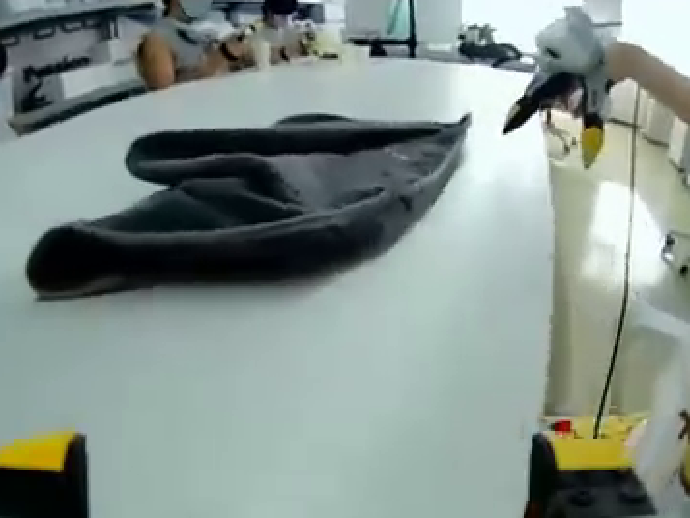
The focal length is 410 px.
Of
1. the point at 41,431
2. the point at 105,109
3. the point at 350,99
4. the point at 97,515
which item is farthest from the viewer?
the point at 105,109

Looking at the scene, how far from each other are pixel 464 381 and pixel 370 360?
0.052 meters

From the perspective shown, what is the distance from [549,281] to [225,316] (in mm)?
228

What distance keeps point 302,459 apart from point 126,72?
2911 mm

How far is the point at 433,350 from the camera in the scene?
0.220 meters

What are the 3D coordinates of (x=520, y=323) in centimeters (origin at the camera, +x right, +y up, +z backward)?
(11.1, -4.1, -23.7)

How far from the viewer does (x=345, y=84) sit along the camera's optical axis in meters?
1.071

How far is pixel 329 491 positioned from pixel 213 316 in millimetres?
136

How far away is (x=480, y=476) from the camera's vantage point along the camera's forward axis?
5.95 inches

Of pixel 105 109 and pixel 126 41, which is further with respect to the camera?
pixel 126 41

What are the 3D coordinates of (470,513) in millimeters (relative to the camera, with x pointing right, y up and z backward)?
(52, -103, -136)

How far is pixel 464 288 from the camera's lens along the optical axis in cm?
26.8

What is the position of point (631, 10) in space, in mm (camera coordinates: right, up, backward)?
(4544, 3834, -4258)

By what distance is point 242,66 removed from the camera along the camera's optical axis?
61.74 inches

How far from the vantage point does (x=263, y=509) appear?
0.458 feet

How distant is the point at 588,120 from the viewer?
429 mm

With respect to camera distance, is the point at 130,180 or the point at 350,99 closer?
the point at 130,180

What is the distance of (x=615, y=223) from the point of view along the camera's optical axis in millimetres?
2270

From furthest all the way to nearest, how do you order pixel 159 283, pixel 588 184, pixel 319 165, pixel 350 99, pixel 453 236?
pixel 588 184 → pixel 350 99 → pixel 319 165 → pixel 453 236 → pixel 159 283

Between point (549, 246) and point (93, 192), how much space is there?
502 mm

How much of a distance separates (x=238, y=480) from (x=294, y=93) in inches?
37.13

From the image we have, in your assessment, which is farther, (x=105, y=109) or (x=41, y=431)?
(x=105, y=109)

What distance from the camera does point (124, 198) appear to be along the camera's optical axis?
0.404m
